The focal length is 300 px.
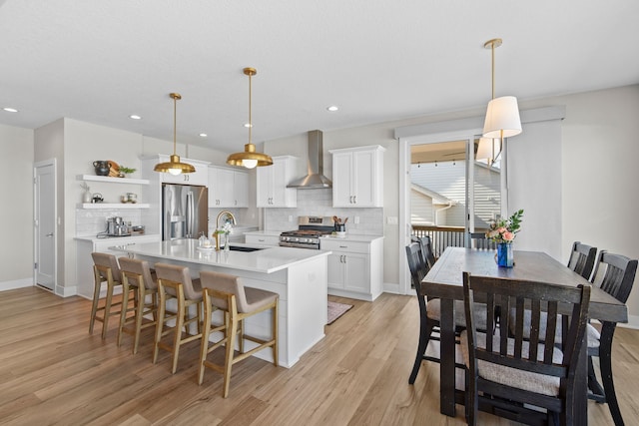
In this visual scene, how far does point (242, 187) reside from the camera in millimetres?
6965

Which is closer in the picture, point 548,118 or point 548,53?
point 548,53

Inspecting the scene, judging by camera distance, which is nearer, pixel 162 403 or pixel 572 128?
pixel 162 403

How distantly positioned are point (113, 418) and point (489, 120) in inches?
131

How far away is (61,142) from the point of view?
4422mm

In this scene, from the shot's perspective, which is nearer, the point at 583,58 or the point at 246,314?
the point at 246,314

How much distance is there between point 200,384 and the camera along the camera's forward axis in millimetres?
2217

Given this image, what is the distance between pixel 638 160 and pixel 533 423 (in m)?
3.36

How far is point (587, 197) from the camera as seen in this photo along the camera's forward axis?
3.46m

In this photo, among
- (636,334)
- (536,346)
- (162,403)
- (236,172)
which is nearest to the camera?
(536,346)

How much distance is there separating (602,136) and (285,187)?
170 inches

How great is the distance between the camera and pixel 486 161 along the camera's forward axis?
394cm

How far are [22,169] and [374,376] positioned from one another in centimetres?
615

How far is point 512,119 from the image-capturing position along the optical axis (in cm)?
225

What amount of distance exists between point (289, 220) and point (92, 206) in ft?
10.0

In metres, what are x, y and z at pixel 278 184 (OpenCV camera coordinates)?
(-0.75, -0.53, 5.46)

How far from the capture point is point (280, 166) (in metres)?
5.45

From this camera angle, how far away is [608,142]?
337cm

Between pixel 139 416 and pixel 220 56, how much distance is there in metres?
2.77

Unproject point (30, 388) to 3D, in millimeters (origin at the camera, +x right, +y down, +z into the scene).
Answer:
(-2111, 1284, 2197)

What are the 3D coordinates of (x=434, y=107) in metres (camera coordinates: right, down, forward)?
(1.54, -1.41, 4.00)

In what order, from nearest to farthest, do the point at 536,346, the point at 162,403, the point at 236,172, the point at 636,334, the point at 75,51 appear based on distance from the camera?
the point at 536,346 < the point at 162,403 < the point at 75,51 < the point at 636,334 < the point at 236,172

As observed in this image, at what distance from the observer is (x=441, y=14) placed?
82.0 inches
